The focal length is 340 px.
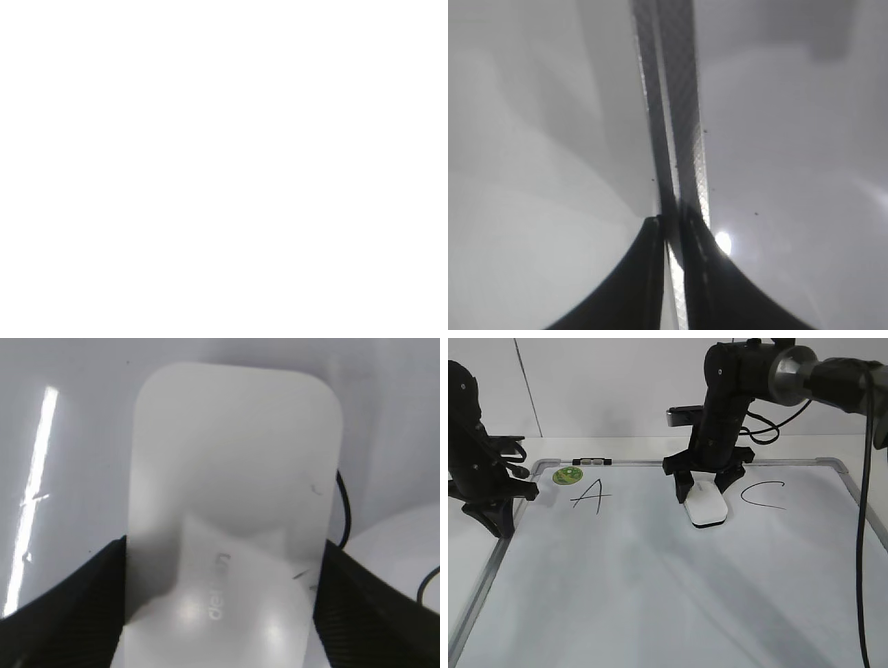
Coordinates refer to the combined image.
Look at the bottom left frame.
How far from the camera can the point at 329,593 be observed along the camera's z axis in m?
0.102

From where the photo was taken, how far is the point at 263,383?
0.305 ft

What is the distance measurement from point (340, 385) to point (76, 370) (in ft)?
0.315

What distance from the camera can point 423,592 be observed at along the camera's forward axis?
0.130 meters

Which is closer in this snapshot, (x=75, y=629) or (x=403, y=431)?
(x=75, y=629)

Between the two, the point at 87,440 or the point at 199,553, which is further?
the point at 87,440

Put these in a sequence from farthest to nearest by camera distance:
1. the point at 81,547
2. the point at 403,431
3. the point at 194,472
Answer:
the point at 81,547, the point at 403,431, the point at 194,472

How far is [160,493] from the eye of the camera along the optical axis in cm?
9.9

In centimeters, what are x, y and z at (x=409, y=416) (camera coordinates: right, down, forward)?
(6.4, -2.6, 11.7)

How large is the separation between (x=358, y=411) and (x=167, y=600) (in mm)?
90

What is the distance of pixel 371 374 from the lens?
0.115 meters

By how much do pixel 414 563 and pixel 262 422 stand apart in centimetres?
8.4

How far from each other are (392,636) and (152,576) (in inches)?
2.60

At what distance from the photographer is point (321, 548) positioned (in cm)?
10.3

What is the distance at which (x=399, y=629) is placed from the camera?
68 mm

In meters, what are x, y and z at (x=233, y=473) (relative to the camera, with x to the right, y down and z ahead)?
(0.004, -0.005, 0.097)

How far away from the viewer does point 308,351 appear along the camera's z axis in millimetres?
116
